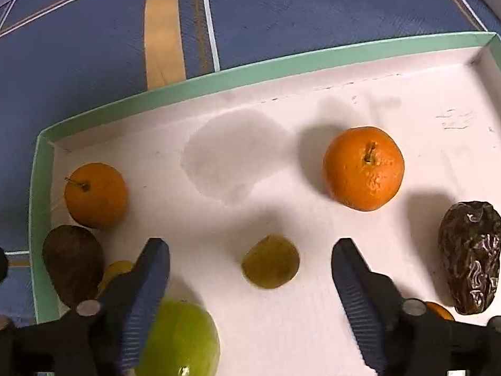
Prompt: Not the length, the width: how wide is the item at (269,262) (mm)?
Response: 28 mm

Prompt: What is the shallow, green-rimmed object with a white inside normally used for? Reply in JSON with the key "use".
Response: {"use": "holding or carrying items"}

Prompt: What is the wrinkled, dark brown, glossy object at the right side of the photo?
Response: It looks like a large dried date.

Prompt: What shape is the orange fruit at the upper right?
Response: Round, slightly flattened

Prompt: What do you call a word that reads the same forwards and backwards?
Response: A palindrome

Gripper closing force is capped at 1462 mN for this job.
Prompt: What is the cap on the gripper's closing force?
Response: 1462 mN

